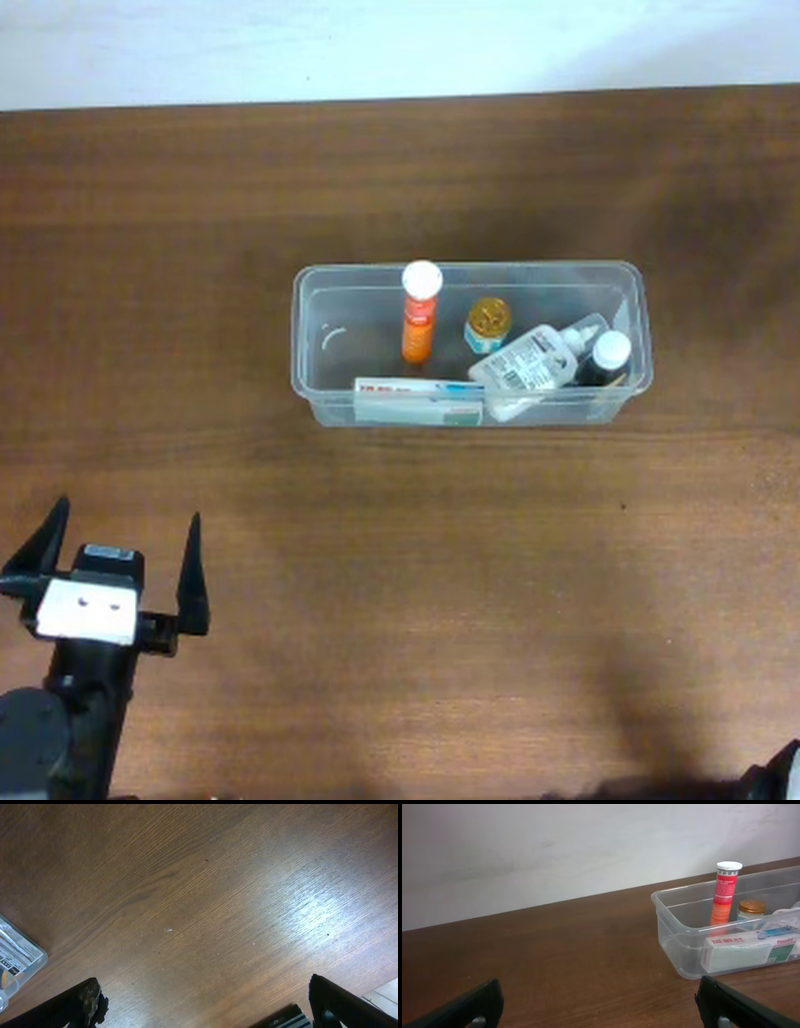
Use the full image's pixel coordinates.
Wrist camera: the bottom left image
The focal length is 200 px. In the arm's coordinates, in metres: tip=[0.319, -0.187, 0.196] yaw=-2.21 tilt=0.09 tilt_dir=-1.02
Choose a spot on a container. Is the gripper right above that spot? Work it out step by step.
Container: at (18, 956)
Spot straight below the gripper: (192, 891)
Error right in the image ≈ -0.239 m
Error up in the image ≈ -0.082 m
Image right, in the arm's axes = (cos(yaw), sin(yaw)) = (cos(-2.21), sin(-2.21)) = (-0.597, -0.803)
Image up, in the arm's axes = (-sin(yaw), cos(yaw)) = (0.803, -0.597)
Move = error right · image right + error up · image up = -0.239 · (-0.597, -0.803) + (-0.082) · (0.803, -0.597) = (0.077, 0.241) m
Goal = tip + move = (0.319, -0.187) + (0.077, 0.241) = (0.396, 0.054) m
Length of the move = √(0.077² + 0.241²) = 0.253 m
Lined up (within 0.02 m)? 0.253 ≥ 0.02, so no
